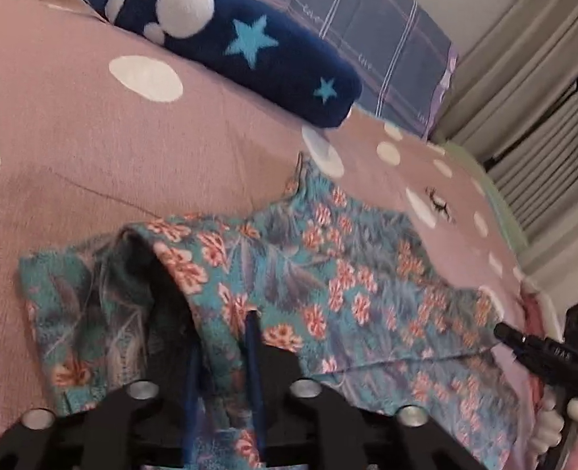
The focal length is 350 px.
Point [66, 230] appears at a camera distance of 0.127 meters.
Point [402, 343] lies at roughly 0.231 meters from the camera.
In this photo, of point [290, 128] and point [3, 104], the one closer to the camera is point [3, 104].
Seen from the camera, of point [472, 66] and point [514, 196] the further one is point [472, 66].
